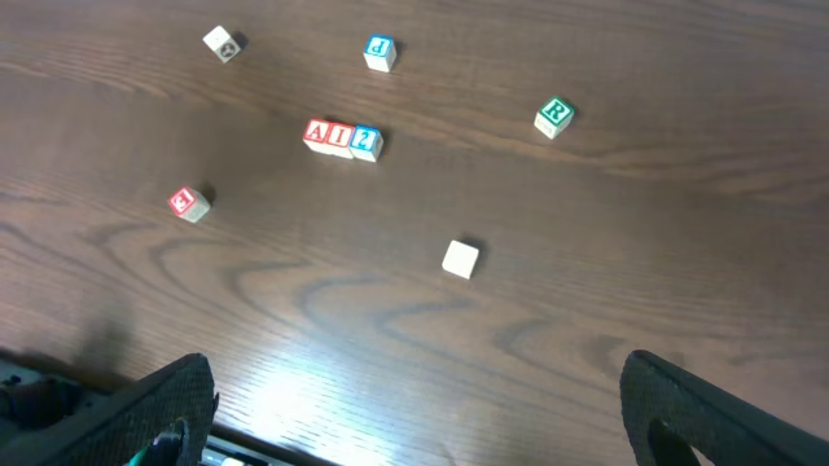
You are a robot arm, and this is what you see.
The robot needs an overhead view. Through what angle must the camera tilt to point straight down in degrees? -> 16 deg
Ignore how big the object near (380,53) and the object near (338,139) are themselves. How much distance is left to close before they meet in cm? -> 9.5cm
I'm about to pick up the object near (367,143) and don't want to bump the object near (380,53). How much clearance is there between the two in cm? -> 9.5cm
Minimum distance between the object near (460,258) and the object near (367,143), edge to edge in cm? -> 14.1cm
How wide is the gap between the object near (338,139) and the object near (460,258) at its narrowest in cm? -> 16.8cm
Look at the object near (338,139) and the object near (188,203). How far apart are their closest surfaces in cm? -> 16.3cm
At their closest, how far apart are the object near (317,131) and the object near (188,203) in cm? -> 14.6cm
